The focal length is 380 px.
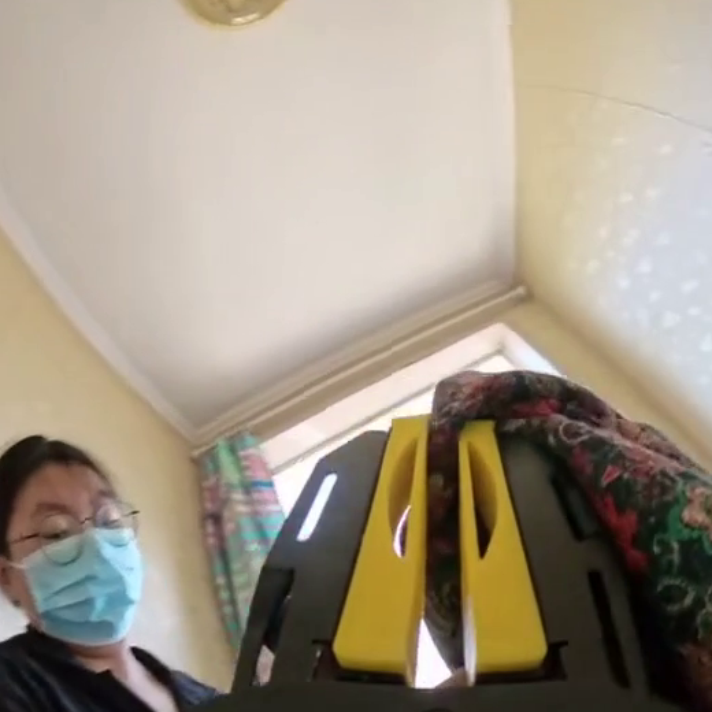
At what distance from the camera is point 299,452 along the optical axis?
2318mm

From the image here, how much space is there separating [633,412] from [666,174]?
1128 mm

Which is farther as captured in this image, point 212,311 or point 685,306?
point 212,311

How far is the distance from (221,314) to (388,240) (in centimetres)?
92.8

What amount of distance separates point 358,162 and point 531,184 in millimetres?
901

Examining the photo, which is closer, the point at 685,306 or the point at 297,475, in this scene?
the point at 685,306

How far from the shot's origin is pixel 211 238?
5.634 ft

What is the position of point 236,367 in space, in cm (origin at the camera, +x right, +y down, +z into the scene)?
(-68.5, 5.2, 217.3)

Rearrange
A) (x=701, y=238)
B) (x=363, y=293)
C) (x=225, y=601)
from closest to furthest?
(x=701, y=238) < (x=225, y=601) < (x=363, y=293)

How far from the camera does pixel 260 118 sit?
57.35 inches

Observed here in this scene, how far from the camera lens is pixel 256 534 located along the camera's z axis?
1.654 meters

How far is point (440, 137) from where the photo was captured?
168.7 cm

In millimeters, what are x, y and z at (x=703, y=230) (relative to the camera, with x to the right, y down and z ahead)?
(1211, -534, 998)

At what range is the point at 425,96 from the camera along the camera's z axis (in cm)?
154.7

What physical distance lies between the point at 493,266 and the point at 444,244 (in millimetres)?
400

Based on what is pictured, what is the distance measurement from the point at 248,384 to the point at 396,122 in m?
1.589

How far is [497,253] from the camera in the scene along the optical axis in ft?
7.233

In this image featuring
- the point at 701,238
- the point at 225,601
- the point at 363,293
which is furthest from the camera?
the point at 363,293

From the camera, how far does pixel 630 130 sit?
1.119 m

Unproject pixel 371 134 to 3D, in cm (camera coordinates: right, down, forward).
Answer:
(3.4, -99.7, 161.6)

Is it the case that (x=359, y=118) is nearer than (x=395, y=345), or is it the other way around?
(x=359, y=118)

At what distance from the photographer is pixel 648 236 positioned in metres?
1.260

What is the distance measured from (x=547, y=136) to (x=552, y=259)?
2.210ft
